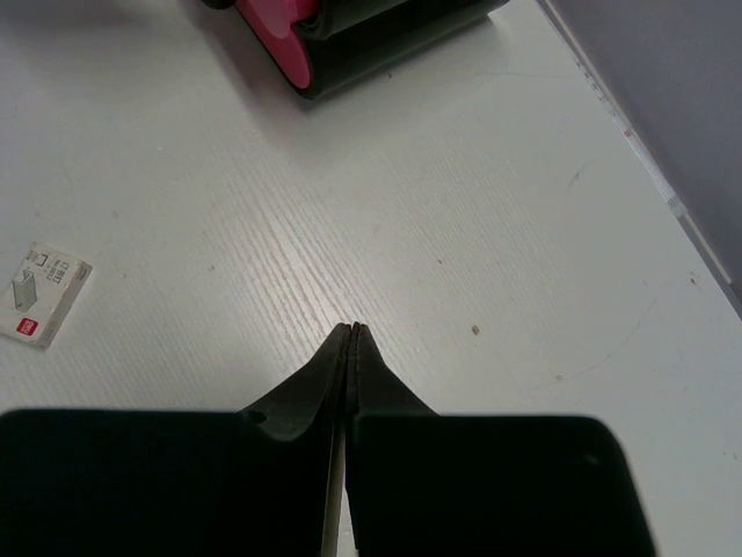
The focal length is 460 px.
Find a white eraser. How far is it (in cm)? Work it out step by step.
Location: (39, 296)
Edges: (16, 338), (63, 253)
Size in the image = sqrt((63 - 16)**2 + (338 - 253)**2) = 97 px
Real size ~ 5.4 cm
Distance from the camera = focal length * real size / size in the image = 460 * 5.4 / 97 = 25.6 cm
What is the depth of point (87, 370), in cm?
27.1
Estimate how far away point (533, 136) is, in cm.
37.5
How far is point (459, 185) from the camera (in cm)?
35.0
